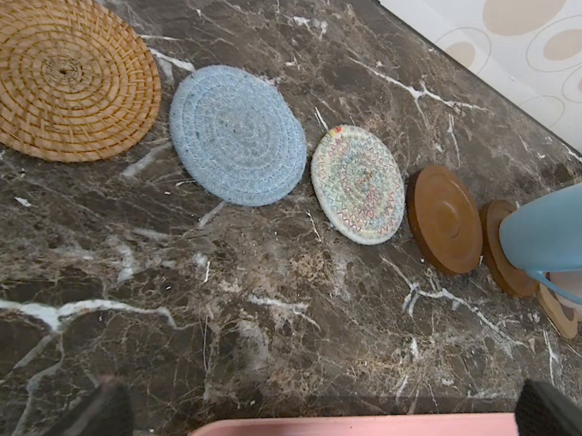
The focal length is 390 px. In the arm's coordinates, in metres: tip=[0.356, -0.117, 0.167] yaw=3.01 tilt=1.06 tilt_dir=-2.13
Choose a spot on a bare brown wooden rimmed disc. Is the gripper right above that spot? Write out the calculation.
Bare brown wooden rimmed disc: at (443, 220)
Where the gripper would land: (142, 400)
Offset right in the image ~ 0.263 m
Offset up in the image ~ 0.148 m
Image right, in the arm's axes = (cos(yaw), sin(yaw)) = (cos(3.01), sin(3.01)) = (-0.991, 0.131)
Image up, in the arm's axes = (-sin(yaw), cos(yaw)) = (-0.131, -0.991)
Move = offset right * image right + offset up * image up = 0.263 * (-0.991, 0.131) + 0.148 * (-0.131, -0.991) = (-0.280, -0.112) m
Target = tip + move = (0.356, -0.117) + (-0.280, -0.112) = (0.076, -0.229) m
Length of the move = sqrt((-0.280)**2 + (-0.112)**2) = 0.302 m
Lined up (within 0.02 m)? 0.302 >= 0.02, so no
